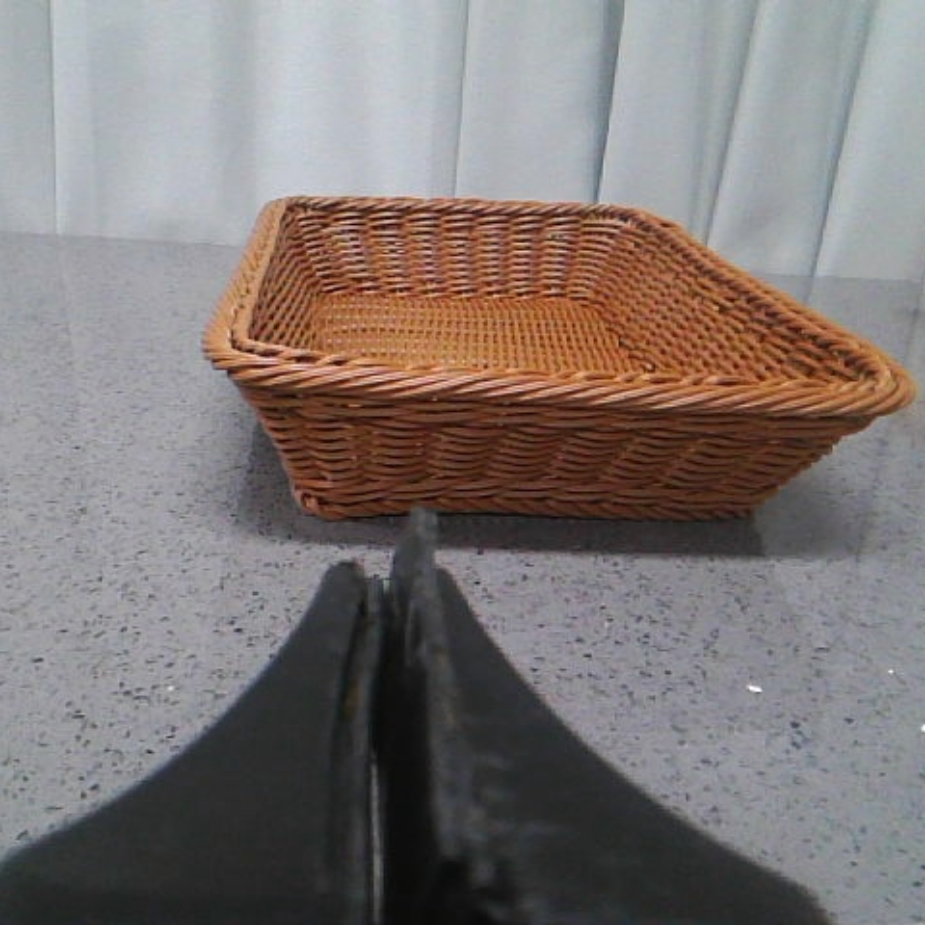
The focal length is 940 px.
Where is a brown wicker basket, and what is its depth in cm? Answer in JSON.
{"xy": [550, 355], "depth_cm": 50.1}
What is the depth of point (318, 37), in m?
0.714
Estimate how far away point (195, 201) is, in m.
0.759
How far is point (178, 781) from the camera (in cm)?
7.0
